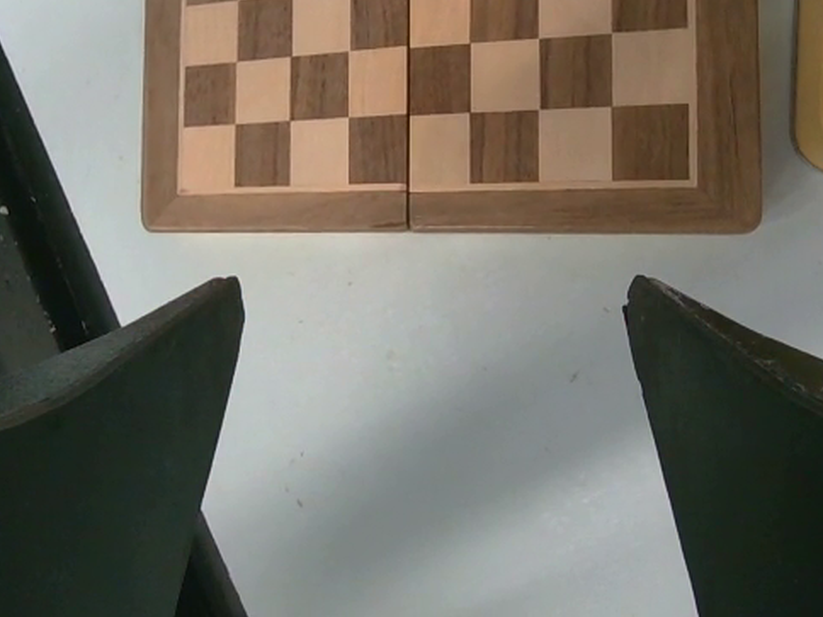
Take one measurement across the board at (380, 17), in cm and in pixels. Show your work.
Real size: about 28.1 cm
Endpoints: (148, 17), (754, 17)
Apparent size = 754 - 148 = 606 px
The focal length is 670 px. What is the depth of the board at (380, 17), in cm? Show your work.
Depth = focal length * real size / apparent size = 670 * 28.1 / 606 = 31.1 cm
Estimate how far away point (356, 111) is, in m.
0.300
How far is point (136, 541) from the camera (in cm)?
9.8
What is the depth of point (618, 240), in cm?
29.1
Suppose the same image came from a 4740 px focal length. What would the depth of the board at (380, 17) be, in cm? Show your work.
Depth = focal length * real size / apparent size = 4740 * 28.1 / 606 = 219.8 cm
